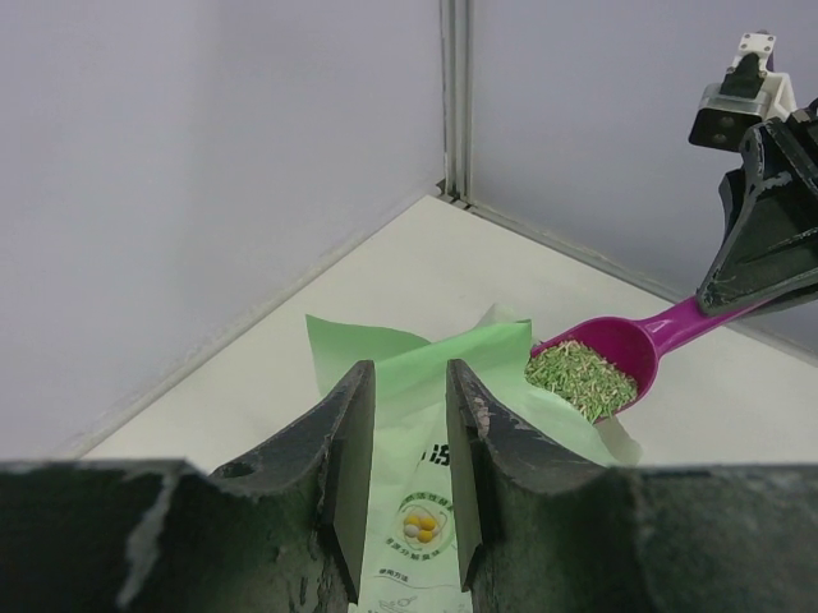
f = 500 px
1. distance left right from fingers to the magenta scoop seen at (634, 345) (inches)?
right by 5.3 in
2. Which side of the fingers is the scoop handle seen at (680, 325) on, and how far over (inches)?
right by 6.2 in
3. Camera distance of the magenta scoop seen at (634, 345) (inches)?
11.8 in
4. Ignoring left-right and up-down, how far ahead of the fingers along the gripper's axis is the scoop handle seen at (680, 325) (inches)?
3.8 in
